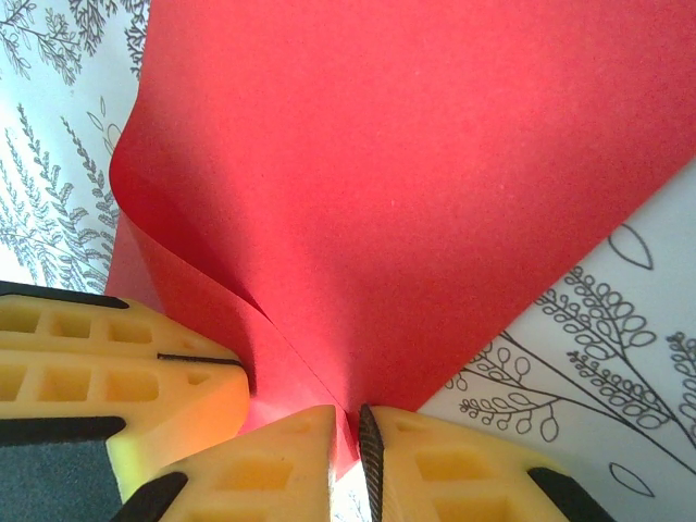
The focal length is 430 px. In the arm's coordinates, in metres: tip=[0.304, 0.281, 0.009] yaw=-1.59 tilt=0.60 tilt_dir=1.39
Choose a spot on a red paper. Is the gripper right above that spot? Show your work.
Red paper: pixel (381, 173)
Spot straight below the gripper: (356, 422)
Error right in the picture ≈ 0.007 m
Error up in the picture ≈ 0.055 m
Picture right, in the arm's axes = (cos(yaw), sin(yaw)) = (cos(-1.59), sin(-1.59)) = (-0.019, -1.000)
Picture up, in the arm's axes = (-sin(yaw), cos(yaw)) = (1.000, -0.019)
Move = error right · picture right + error up · picture up = 0.007 · (-0.019, -1.000) + 0.055 · (1.000, -0.019) = (0.055, -0.008) m
New position = tip + move = (0.304, 0.281) + (0.055, -0.008) = (0.359, 0.273) m
Distance to move = √(0.055² + (-0.008)²) = 0.056 m
Lined up (within 0.02 m)? 0.056 ≥ 0.02, so no
